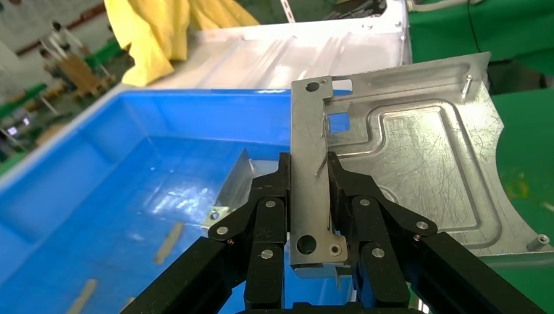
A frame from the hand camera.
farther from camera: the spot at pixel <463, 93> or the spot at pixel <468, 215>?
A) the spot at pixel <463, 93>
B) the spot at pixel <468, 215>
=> A
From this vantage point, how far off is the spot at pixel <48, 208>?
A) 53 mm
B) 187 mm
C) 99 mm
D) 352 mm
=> D
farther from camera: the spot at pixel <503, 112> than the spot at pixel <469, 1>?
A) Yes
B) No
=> B
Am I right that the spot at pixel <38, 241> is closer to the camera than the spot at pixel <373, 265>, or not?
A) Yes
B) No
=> B
